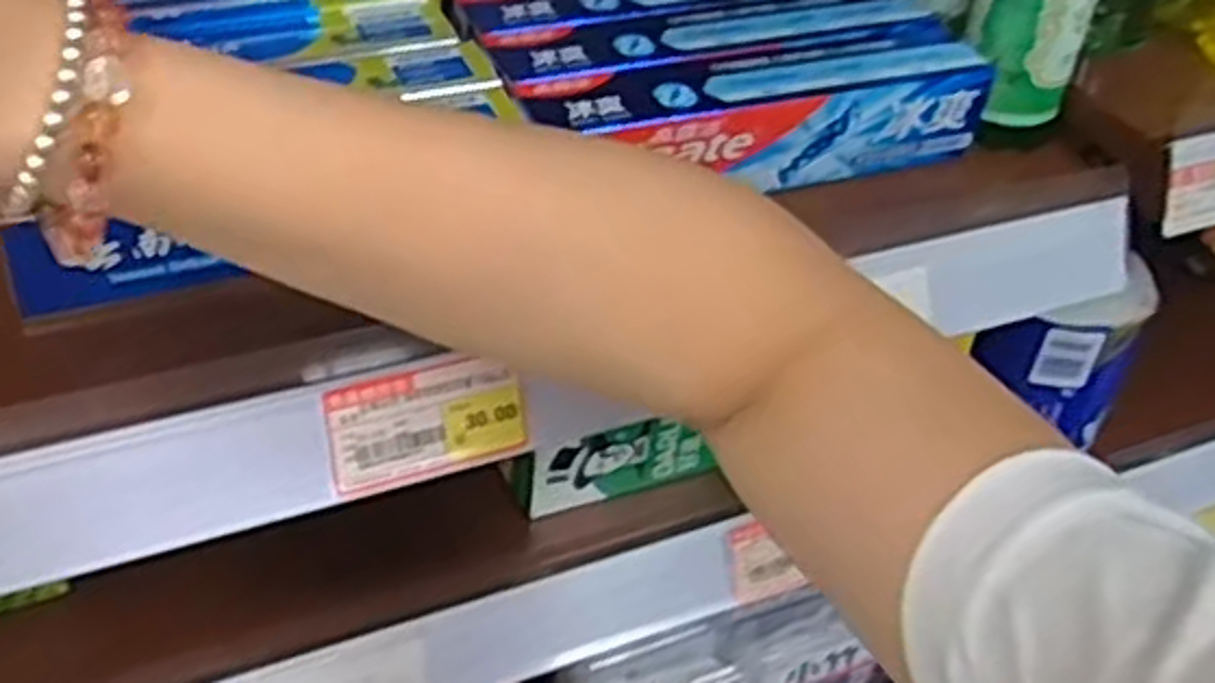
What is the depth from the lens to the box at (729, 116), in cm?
51.7
